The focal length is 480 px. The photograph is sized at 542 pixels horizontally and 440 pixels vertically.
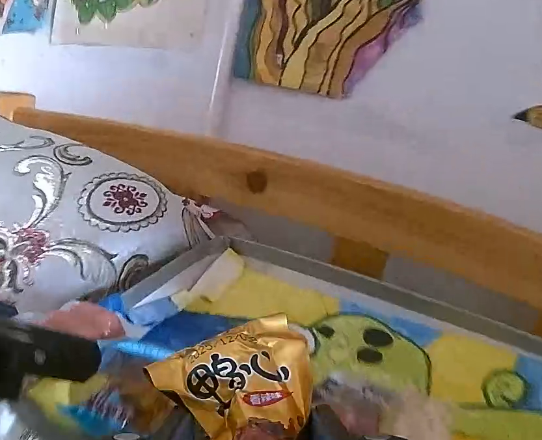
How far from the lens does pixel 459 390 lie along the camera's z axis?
318mm

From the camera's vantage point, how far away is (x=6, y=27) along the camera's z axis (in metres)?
0.68

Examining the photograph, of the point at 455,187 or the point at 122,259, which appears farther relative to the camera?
the point at 455,187

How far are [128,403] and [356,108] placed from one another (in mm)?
347

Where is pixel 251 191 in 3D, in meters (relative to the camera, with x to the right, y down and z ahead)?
(-0.018, -0.026, 0.452)

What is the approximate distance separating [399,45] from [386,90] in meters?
0.05

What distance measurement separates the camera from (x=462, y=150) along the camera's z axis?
0.43m

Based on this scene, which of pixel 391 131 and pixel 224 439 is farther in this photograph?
pixel 391 131

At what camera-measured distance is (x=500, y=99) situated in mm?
407

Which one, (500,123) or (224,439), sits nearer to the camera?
(224,439)

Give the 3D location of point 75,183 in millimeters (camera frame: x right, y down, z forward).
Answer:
(-165, -35, 390)

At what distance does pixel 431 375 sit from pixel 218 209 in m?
0.25

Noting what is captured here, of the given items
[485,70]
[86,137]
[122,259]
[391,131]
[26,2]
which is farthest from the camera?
[26,2]

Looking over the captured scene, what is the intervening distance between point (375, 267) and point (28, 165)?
315 mm

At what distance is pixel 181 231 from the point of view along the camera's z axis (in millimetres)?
423

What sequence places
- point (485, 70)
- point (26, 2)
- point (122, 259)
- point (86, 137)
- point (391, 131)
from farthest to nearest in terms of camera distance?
point (26, 2)
point (86, 137)
point (391, 131)
point (485, 70)
point (122, 259)

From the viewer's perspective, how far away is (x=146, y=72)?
56.8 cm

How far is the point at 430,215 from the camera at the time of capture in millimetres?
385

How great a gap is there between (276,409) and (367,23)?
1.351 ft

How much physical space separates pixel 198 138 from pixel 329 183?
5.57 inches

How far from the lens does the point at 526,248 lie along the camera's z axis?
1.147ft

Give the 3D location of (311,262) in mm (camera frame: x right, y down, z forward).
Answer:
(35, 36, 419)

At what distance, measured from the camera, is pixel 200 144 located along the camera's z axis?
0.47 m
